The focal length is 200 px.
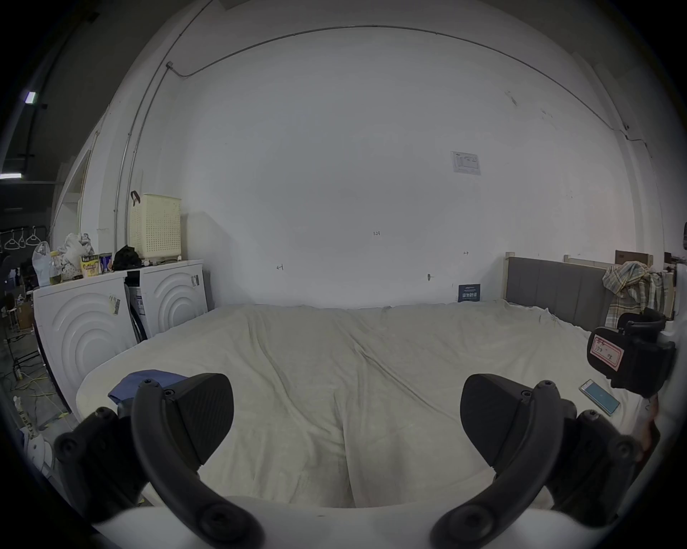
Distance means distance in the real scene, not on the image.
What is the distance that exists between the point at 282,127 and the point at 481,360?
175.1 centimetres

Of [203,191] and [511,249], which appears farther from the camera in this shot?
[203,191]

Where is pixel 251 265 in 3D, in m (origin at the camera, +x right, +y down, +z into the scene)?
(-0.651, -0.070, 1.341)

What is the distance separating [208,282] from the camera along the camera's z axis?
1.393 meters

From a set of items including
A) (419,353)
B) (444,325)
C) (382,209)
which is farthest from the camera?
(382,209)

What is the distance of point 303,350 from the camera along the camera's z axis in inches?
27.31

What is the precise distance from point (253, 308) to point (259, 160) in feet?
3.395

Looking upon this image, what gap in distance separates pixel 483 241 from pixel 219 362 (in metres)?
1.590

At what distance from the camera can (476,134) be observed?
106.1 centimetres

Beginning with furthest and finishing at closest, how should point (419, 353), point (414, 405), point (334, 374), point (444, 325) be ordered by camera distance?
point (444, 325)
point (419, 353)
point (334, 374)
point (414, 405)

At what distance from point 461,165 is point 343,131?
2.745 ft

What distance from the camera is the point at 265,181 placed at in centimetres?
125.5

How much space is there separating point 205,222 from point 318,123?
3.687ft

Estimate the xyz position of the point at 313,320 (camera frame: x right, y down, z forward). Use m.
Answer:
(-0.151, 0.228, 0.991)

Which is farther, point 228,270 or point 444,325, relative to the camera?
point 228,270

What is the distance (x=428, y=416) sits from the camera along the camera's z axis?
14.20 inches

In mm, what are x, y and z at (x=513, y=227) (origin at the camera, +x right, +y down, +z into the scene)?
(1236, -350, 1130)

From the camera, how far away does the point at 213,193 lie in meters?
1.299

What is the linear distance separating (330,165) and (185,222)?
50.91 inches

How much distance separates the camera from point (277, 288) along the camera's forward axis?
134.1cm

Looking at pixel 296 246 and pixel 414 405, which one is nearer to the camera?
pixel 414 405

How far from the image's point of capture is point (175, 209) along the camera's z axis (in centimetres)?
114.6

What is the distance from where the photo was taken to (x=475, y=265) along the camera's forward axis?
1204mm
